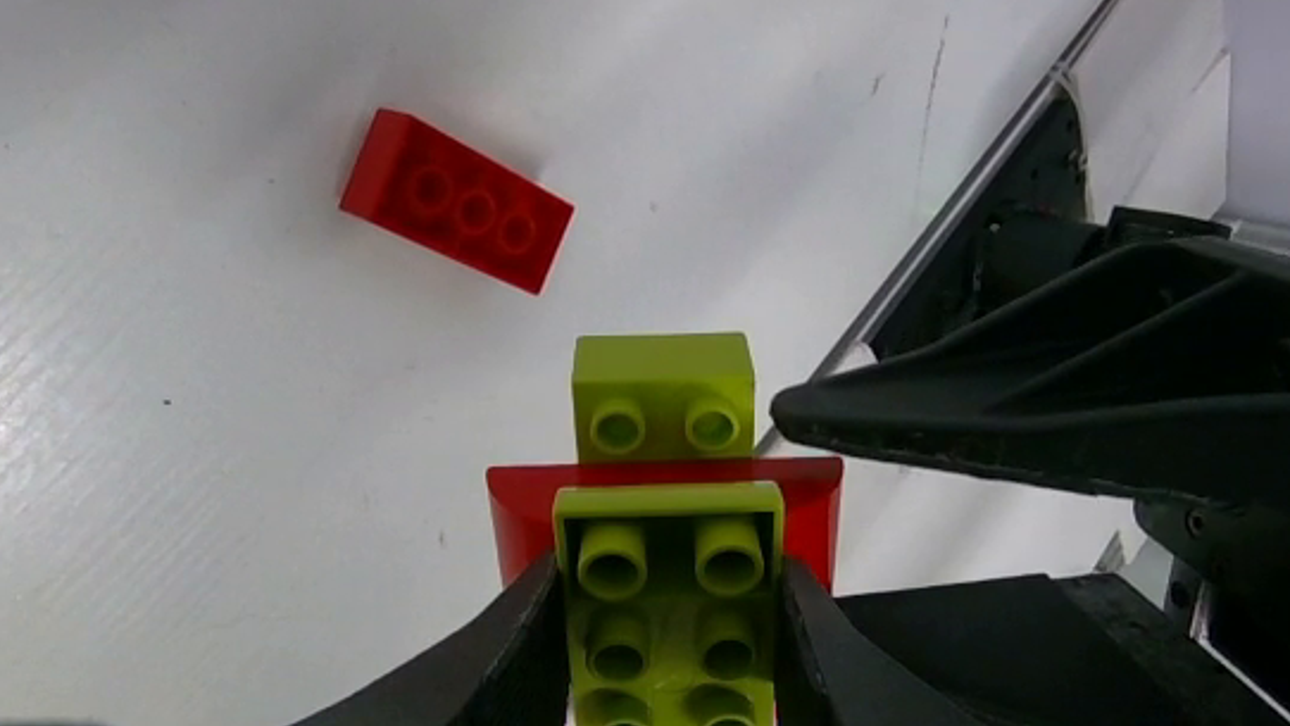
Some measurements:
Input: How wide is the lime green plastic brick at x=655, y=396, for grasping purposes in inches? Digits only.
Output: 1.2
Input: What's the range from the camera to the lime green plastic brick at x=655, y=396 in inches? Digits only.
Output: 6.2
